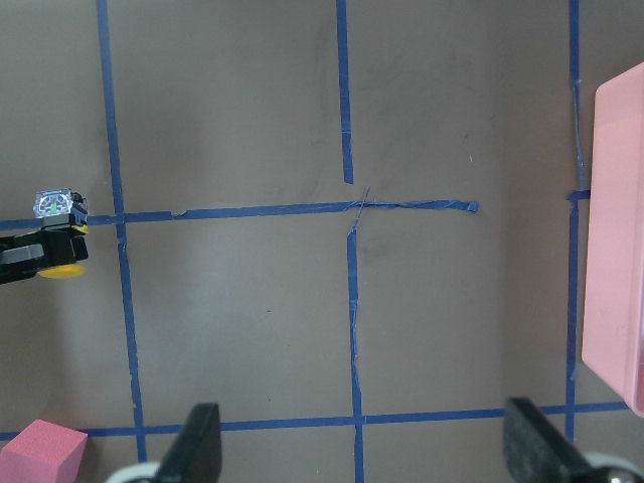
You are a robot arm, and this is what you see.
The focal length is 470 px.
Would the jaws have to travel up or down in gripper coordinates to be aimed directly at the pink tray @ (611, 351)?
down

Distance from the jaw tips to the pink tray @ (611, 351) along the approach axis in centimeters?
~28.4 centimeters

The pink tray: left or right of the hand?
right

